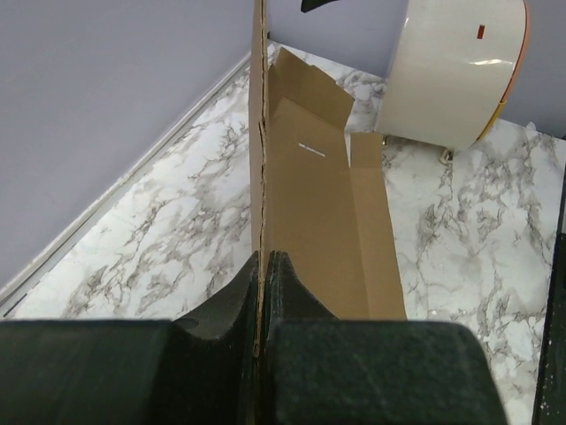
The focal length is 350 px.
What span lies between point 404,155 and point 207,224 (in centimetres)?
40.2

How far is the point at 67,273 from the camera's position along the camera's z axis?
537mm

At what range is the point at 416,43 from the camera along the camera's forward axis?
50.2 cm

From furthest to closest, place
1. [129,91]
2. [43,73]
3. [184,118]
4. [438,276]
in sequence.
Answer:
[184,118]
[129,91]
[438,276]
[43,73]

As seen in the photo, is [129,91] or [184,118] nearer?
[129,91]

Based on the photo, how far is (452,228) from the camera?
59.6 cm

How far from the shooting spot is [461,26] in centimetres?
49.2

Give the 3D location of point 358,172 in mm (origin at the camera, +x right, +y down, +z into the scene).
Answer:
(119, -74, 572)

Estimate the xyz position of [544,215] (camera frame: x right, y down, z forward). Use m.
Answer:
(0.463, -0.003, 0.615)

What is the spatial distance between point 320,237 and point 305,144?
150 mm

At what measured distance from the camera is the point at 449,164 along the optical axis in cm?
67.4

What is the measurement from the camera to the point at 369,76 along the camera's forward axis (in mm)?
811

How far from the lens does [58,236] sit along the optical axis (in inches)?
22.52

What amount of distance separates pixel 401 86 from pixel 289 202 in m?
0.27

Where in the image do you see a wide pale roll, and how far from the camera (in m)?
(451, 75), 0.509 m

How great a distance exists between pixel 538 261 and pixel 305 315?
639mm

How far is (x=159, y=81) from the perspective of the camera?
63.7cm

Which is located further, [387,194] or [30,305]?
[387,194]

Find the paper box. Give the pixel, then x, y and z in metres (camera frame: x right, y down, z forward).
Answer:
[318, 221], at (0.043, 0.006, 0.461)
